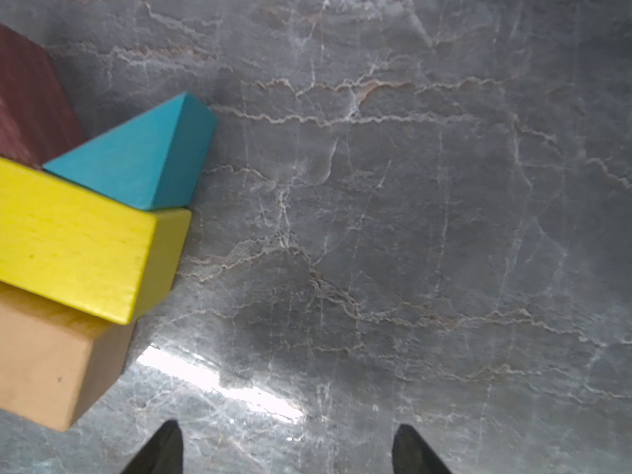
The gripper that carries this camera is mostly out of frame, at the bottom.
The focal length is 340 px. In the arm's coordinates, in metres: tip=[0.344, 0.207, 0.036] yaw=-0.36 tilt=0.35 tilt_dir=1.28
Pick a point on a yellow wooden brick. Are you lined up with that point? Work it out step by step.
Yellow wooden brick: pixel (5, 220)
Spot straight below the gripper: (285, 394)
Gap right in the picture ~ -0.072 m
Gap up in the picture ~ 0.058 m
Picture right, in the arm's axes = (cos(yaw), sin(yaw)) = (cos(-0.36), sin(-0.36)) = (0.936, -0.352)
Picture up, in the arm's axes = (-sin(yaw), cos(yaw)) = (0.352, 0.936)
Move = gap right * picture right + gap up * picture up = -0.072 * (0.936, -0.352) + 0.058 * (0.352, 0.936) = (-0.047, 0.080) m
Target = tip + move = (0.344, 0.207) + (-0.047, 0.080) = (0.297, 0.287) m
Length of the move = sqrt((-0.047)**2 + 0.080**2) = 0.093 m
Lined up (within 0.02 m)? 0.093 >= 0.02, so no
